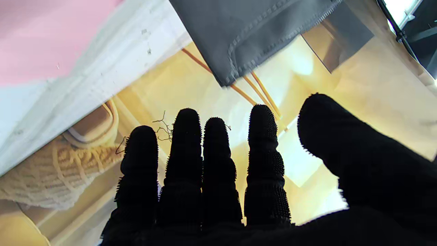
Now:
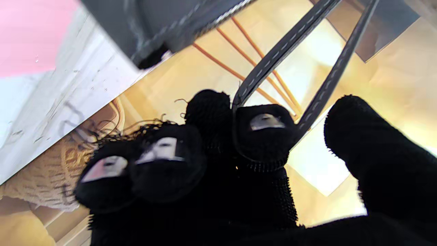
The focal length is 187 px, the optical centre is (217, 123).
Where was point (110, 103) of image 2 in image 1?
[104, 104]
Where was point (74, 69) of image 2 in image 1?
[83, 74]
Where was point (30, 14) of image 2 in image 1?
[63, 29]
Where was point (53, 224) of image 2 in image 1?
[46, 223]
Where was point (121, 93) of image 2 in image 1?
[115, 95]
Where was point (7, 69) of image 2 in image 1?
[31, 74]
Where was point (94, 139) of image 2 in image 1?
[88, 139]
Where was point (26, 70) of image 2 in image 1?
[45, 75]
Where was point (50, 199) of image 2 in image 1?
[42, 199]
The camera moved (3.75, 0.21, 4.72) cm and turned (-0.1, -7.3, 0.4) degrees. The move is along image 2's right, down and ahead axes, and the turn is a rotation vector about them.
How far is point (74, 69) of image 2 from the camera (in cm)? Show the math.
Match in image 1: (83, 74)
Lens distortion: small
With the camera's turn undone = (83, 74) rotated by (0.1, 7.3, -0.4) degrees = (116, 78)
Parallax in x = 116 - 74 = 42 px
Pixels from centre = 116 - 217 = -101 px
Depth = (focal length * move right - pixels from centre * move ahead) / parallax = (187 * 3.75 - (-101) * 4.72) / 42 = (701.25 - (-476.72)) / 42 = 1177.97 / 42 = 28.0 cm
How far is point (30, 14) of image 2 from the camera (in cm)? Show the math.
Match in image 1: (63, 29)
Lens distortion: too large to triangulate
Depth by eye ~ 17.7 cm
